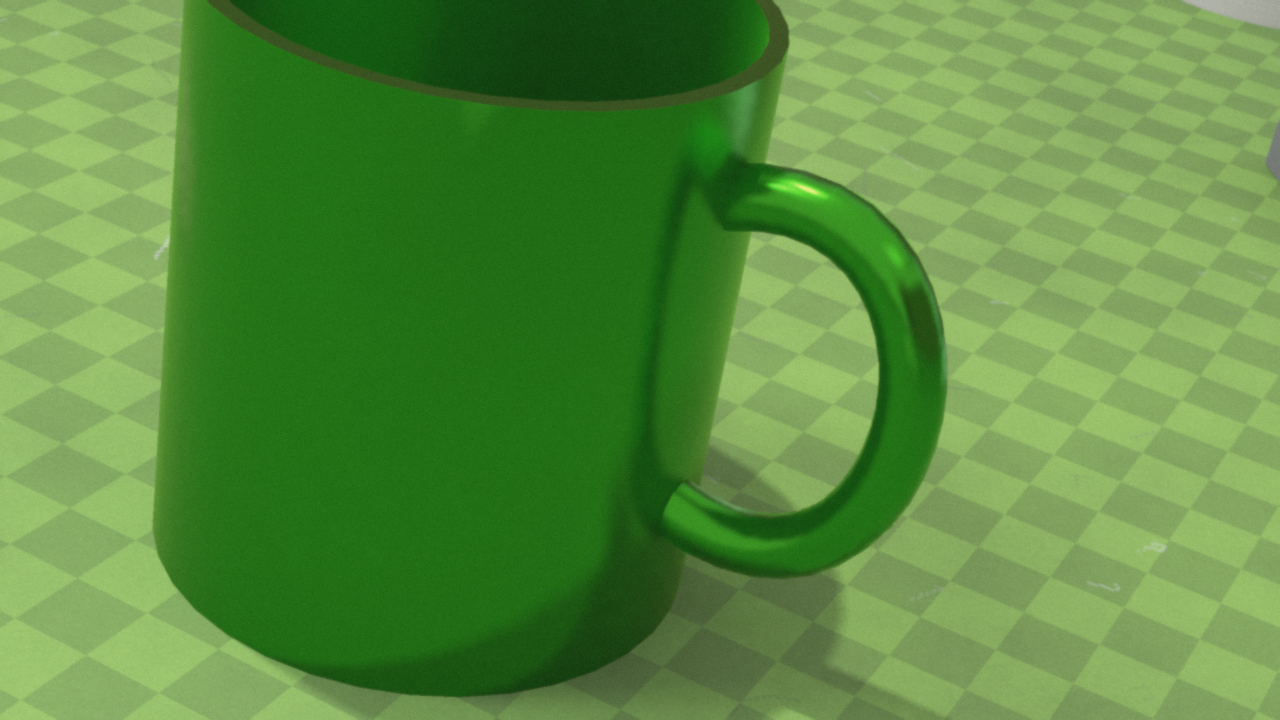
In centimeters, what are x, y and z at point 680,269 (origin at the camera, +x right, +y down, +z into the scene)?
(0.6, -1.3, 30.8)

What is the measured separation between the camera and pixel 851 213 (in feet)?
0.994

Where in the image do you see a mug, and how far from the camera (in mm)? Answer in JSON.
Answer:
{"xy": [490, 330], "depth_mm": 298}

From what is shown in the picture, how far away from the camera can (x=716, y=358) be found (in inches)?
13.04

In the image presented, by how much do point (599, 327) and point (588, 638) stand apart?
0.056 metres

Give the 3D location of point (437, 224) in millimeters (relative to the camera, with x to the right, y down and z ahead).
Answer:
(-27, -18, 290)

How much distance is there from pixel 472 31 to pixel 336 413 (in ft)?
0.286

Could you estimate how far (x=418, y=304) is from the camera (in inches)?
11.63

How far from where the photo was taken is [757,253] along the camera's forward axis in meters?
0.477

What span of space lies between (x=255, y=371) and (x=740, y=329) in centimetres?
15.5

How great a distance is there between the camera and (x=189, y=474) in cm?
32.9

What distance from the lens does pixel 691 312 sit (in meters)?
0.315

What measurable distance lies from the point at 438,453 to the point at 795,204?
0.198 ft

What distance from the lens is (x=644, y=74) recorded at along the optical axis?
35.9 cm

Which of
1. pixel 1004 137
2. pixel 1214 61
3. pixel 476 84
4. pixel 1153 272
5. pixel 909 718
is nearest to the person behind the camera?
pixel 909 718

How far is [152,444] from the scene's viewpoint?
1.230 ft

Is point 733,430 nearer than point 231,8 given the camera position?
No
